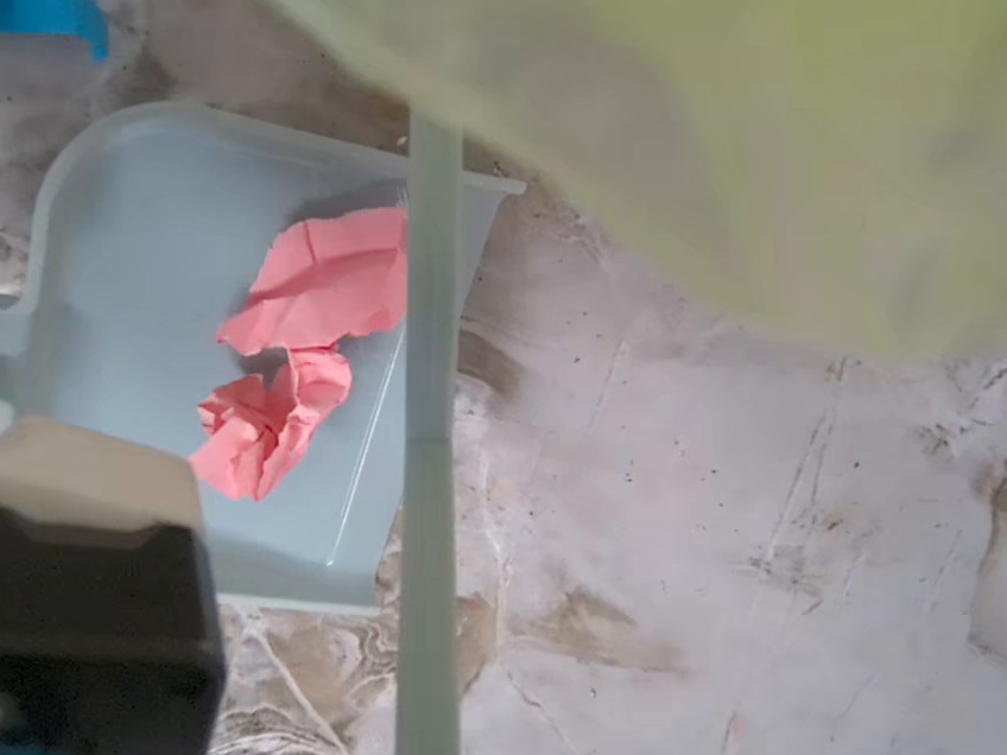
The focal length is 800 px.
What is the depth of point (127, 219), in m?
0.201
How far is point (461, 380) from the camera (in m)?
0.238
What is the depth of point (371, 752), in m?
0.274
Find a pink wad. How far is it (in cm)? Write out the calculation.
Pixel: (329, 285)
Edges: (246, 305), (350, 379)
Size in pixels = sqrt((350 - 246)^2 + (379 - 305)^2) = 128 px
Actual size: about 3.4 cm
Distance = focal length * actual size / size in pixels = 800 * 3.4 / 128 = 21.2 cm
